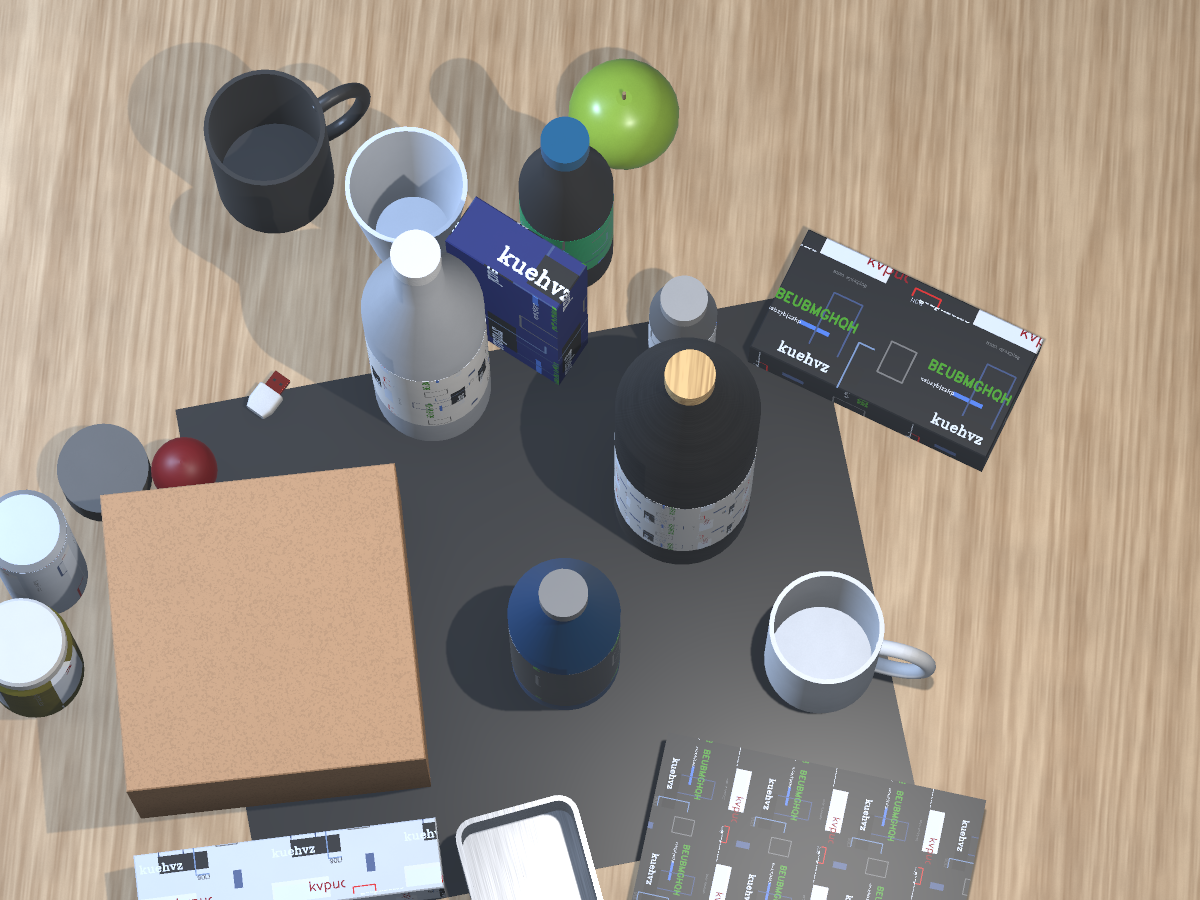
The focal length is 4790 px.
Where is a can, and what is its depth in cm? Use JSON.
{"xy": [39, 551], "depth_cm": 296.1}
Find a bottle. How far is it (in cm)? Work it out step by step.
Location: (570, 195)
Edges: (519, 201), (613, 201)
Apparent size = 613 - 519 = 94 px
Real size ≈ 5.9 cm
Depth = focal length · real size / apparent size = 4790 · 5.9 / 94 = 300.6 cm
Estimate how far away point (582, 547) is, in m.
3.10
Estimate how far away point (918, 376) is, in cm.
308.6
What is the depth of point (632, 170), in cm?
316.2
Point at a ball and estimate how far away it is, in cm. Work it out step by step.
Location: (183, 464)
Edges: (151, 465), (214, 458)
Apparent size = √((214 - 151)² + (465 - 458)²) = 63 px
Real size ≈ 4.0 cm
Depth = focal length · real size / apparent size = 4790 · 4.0 / 63 = 304.1 cm
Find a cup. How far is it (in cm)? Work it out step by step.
Location: (405, 186)
Edges: (347, 201), (467, 182)
Apparent size = √((467 - 347)² + (201 - 182)²) = 121 px
Real size ≈ 7.8 cm
Depth = focal length · real size / apparent size = 4790 · 7.8 / 121 = 308.8 cm
